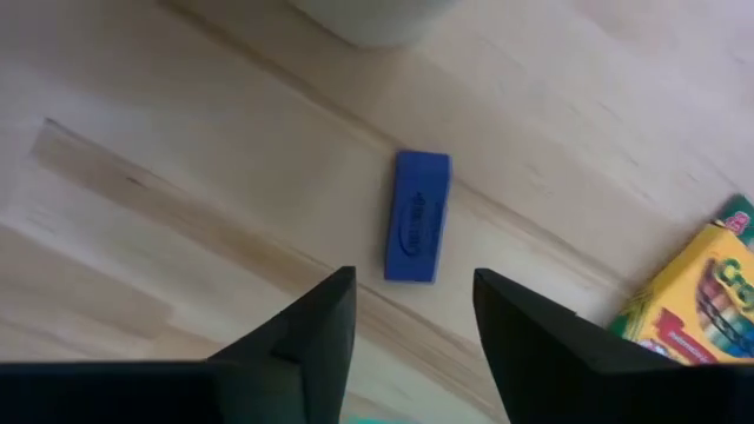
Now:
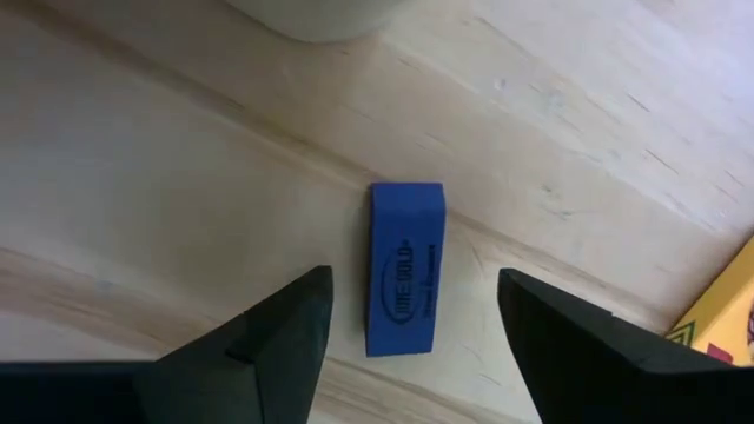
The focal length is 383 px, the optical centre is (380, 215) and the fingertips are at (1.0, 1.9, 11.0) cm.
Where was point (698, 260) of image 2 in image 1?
[659, 240]
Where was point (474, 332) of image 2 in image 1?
[467, 274]
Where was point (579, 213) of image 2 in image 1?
[557, 192]
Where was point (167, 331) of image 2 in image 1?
[235, 240]
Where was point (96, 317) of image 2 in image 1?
[190, 224]
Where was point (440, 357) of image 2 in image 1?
[439, 289]
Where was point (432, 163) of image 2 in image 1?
[444, 141]
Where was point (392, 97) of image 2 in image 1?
[418, 91]
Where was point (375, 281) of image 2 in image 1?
[395, 220]
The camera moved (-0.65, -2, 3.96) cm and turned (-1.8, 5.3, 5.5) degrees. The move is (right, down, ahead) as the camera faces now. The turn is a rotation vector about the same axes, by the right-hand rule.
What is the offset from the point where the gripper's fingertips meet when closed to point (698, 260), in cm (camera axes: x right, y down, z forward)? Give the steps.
Match in image 1: (659, 240)
Lens distortion: small
Without the rotation = (659, 240) rotated by (1.8, -5.3, -5.5) degrees = (608, 203)
Shift in x = 608 - 698 = -90 px
Pixels from centre = 608 - 380 = 228 px
Depth = (focal length * move right - pixels from centre * move ahead) / shift = (383 * (-0.65) - 228 * 3.96) / (-90) = (-248.95 - 902.88) / (-90) = -1151.83 / (-90) = 12.8 cm
Right of the camera ~ 10.8 cm
Down from the camera ~ 1.5 cm
From the fingertips = (right, down, depth) - fingertips = (10.8, 1.5, 12.8) - (1.0, 1.9, 11.0) = (9.8, -0.4, 1.8) cm
Between the fingers? no
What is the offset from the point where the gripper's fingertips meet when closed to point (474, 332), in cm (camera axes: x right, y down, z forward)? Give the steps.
Match in image 1: (467, 274)
Lens distortion: small
Without the rotation = (467, 274) rotated by (1.8, -5.3, -5.5) degrees = (435, 254)
Shift in y = 254 - 332 = -78 px
Pixels from centre = 254 - 215 = 39 px
Depth = (focal length * move down - pixels from centre * move ahead) / shift = (383 * (-2) - 39 * 3.96) / (-78) = (-766 - 154.44) / (-78) = -920.44 / (-78) = 11.8 cm
Right of the camera = (x - centre x) * depth / focal length = (474 - 380) * 11.8 / 383 = 2.9 cm
Down from the camera = (y - centre y) * depth / focal length = (332 - 215) * 11.8 / 383 = 3.6 cm
From the fingertips = (right, down, depth) - fingertips = (2.9, 3.6, 11.8) - (1.0, 1.9, 11.0) = (1.9, 1.7, 0.8) cm
Between the fingers? no
